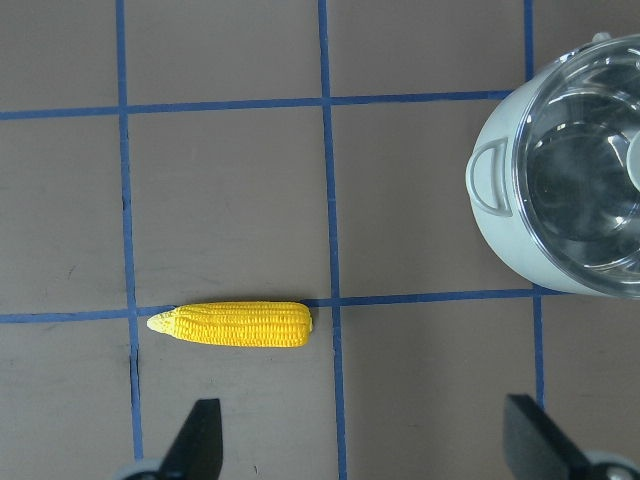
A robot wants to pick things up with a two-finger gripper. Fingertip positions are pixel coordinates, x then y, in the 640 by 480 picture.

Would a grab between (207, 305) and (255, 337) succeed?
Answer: No

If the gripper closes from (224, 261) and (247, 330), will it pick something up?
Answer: No

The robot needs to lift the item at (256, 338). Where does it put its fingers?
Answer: [[231, 292], [231, 350]]

